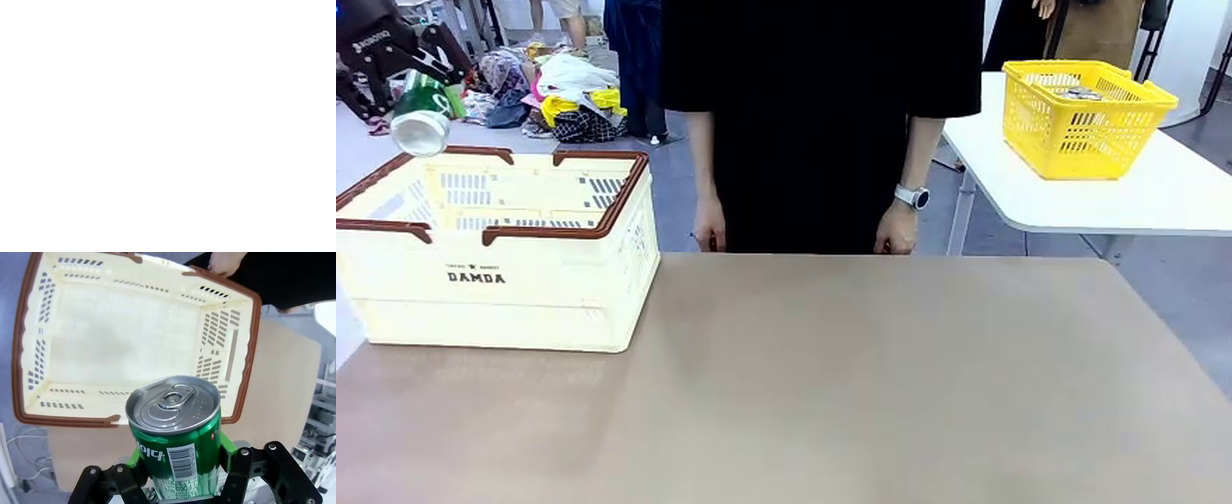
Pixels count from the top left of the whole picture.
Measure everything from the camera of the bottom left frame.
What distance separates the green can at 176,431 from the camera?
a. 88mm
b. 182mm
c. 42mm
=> a. 88mm
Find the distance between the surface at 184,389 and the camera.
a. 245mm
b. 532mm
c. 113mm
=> c. 113mm
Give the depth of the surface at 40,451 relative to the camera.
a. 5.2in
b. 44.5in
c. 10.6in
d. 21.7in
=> b. 44.5in
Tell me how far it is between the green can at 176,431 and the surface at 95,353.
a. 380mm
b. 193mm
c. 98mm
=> a. 380mm
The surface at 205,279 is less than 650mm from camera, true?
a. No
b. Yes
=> b. Yes
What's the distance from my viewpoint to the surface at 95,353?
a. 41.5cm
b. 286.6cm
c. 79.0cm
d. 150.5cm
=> a. 41.5cm
